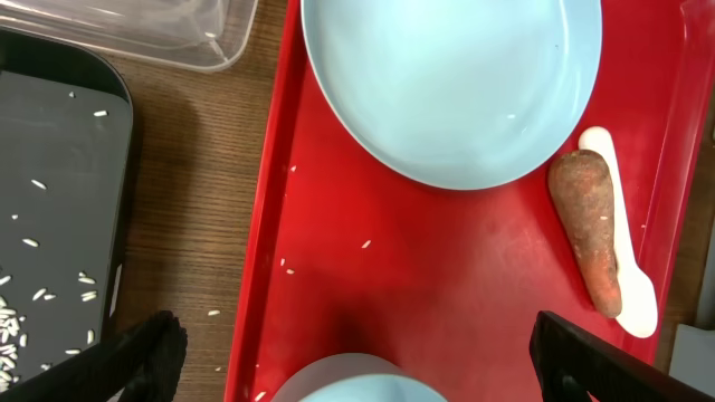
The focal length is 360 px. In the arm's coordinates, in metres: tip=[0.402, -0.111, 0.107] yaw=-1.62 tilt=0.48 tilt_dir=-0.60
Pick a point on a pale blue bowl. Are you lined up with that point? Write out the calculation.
Pale blue bowl: at (458, 77)
Where the gripper would land: (303, 251)
Offset right in the image ≈ 0.093 m
Offset up in the image ≈ 0.104 m
Image right, in the arm's axes = (cos(yaw), sin(yaw)) = (cos(-1.62), sin(-1.62)) = (-0.049, -0.999)
Image up, in the arm's axes = (-sin(yaw), cos(yaw)) = (0.999, -0.049)
Move = offset right × image right + offset up × image up = 0.093 × (-0.049, -0.999) + 0.104 × (0.999, -0.049) = (0.099, -0.098) m
Target = tip + move = (0.402, -0.111) + (0.099, -0.098) = (0.501, -0.209) m
Length of the move = √(0.099² + (-0.098)²) = 0.139 m
Lined up (within 0.02 m)? 0.139 ≥ 0.02, so no
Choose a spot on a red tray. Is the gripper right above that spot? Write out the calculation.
Red tray: at (428, 299)
Where the gripper would land: (303, 251)
Offset right in the image ≈ 0.078 m
Offset up in the image ≈ -0.034 m
Image right, in the arm's axes = (cos(yaw), sin(yaw)) = (cos(-1.62), sin(-1.62)) = (-0.049, -0.999)
Image up, in the arm's axes = (-sin(yaw), cos(yaw)) = (0.999, -0.049)
Move = offset right × image right + offset up × image up = 0.078 × (-0.049, -0.999) + (-0.034) × (0.999, -0.049) = (-0.038, -0.076) m
Target = tip + move = (0.402, -0.111) + (-0.038, -0.076) = (0.364, -0.187) m
Length of the move = √((-0.038)² + (-0.076)²) = 0.085 m
Lined up (within 0.02 m)? 0.085 ≥ 0.02, so no
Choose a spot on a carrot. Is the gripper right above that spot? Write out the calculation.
Carrot: at (579, 174)
Where the gripper would land: (303, 251)
Offset right in the image ≈ 0.159 m
Offset up in the image ≈ 0.045 m
Image right, in the arm's axes = (cos(yaw), sin(yaw)) = (cos(-1.62), sin(-1.62)) = (-0.049, -0.999)
Image up, in the arm's axes = (-sin(yaw), cos(yaw)) = (0.999, -0.049)
Move = offset right × image right + offset up × image up = 0.159 × (-0.049, -0.999) + 0.045 × (0.999, -0.049) = (0.037, -0.161) m
Target = tip + move = (0.402, -0.111) + (0.037, -0.161) = (0.439, -0.272) m
Length of the move = √(0.037² + (-0.161)²) = 0.165 m
Lined up (within 0.02 m)? 0.165 ≥ 0.02, so no
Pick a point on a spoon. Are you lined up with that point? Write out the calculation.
Spoon: at (637, 318)
Where the gripper would land: (303, 251)
Offset right in the image ≈ 0.238 m
Offset up in the image ≈ -0.057 m
Image right, in the arm's axes = (cos(yaw), sin(yaw)) = (cos(-1.62), sin(-1.62)) = (-0.049, -0.999)
Image up, in the arm's axes = (-sin(yaw), cos(yaw)) = (0.999, -0.049)
Move = offset right × image right + offset up × image up = 0.238 × (-0.049, -0.999) + (-0.057) × (0.999, -0.049) = (-0.069, -0.235) m
Target = tip + move = (0.402, -0.111) + (-0.069, -0.235) = (0.333, -0.346) m
Length of the move = √((-0.069)² + (-0.235)²) = 0.245 m
Lined up (within 0.02 m)? 0.245 ≥ 0.02, so no
